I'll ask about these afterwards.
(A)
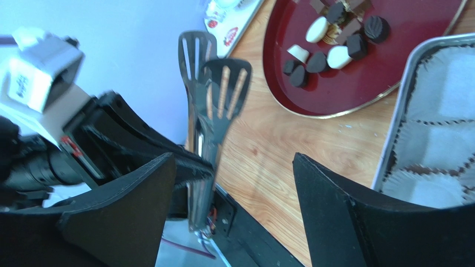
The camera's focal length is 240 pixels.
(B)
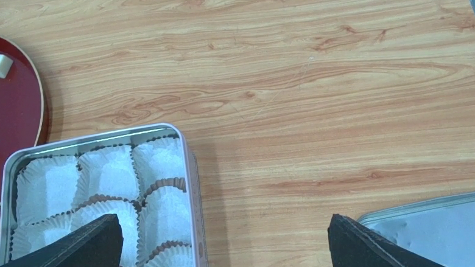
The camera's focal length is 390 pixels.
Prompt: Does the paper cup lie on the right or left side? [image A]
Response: Right

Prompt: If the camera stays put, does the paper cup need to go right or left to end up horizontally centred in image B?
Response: Right

